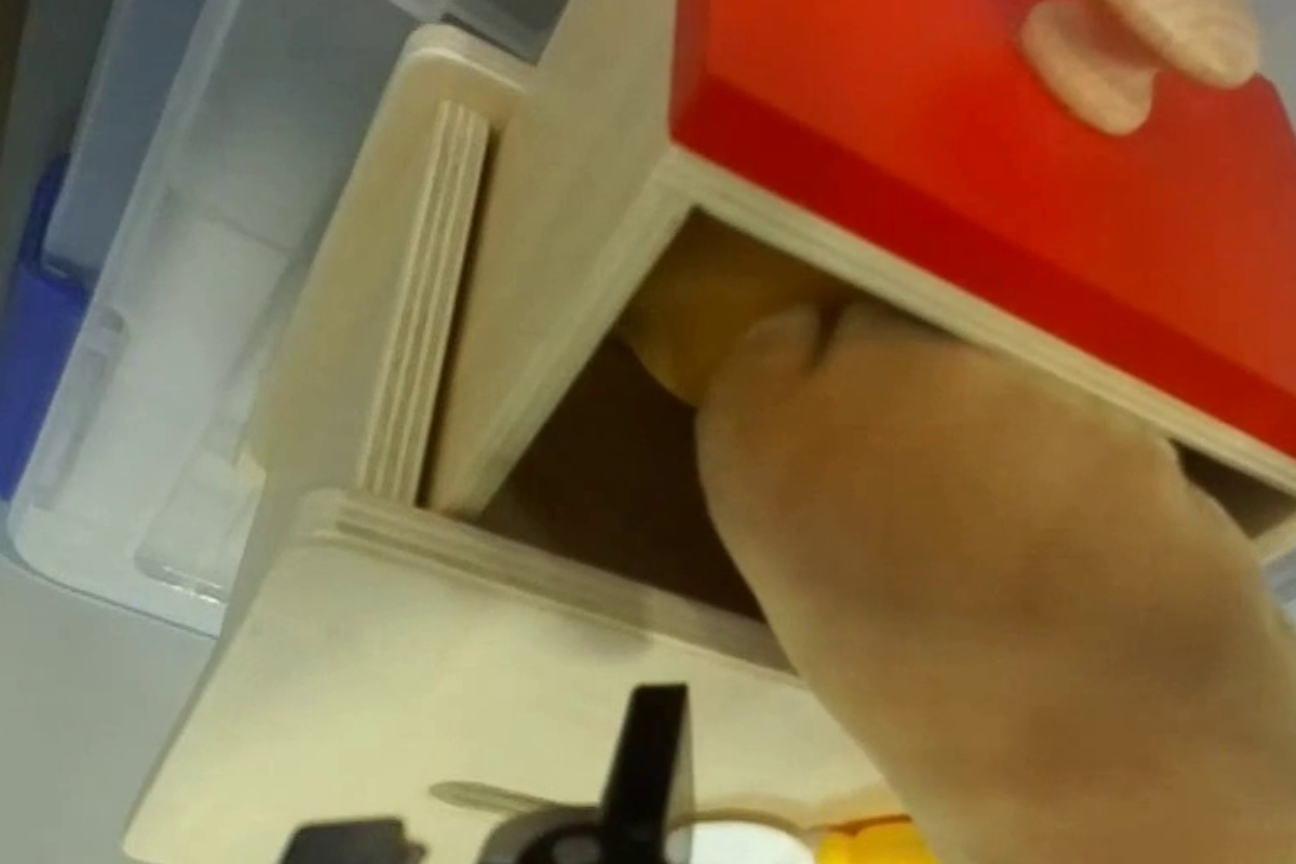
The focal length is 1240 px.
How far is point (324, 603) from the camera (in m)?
0.177
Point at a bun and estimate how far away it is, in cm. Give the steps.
Position in the image: (1052, 667)
Edge pixels: (892, 792), (1248, 541)
Apparent span = sqrt((1248 - 892)^2 + (792 - 541)^2) = 436 px
Physical span: about 5.6 cm
Depth = focal length * physical span / apparent span = 1240 * 5.6 / 436 = 15.9 cm
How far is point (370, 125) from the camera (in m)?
0.243
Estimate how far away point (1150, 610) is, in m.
0.147
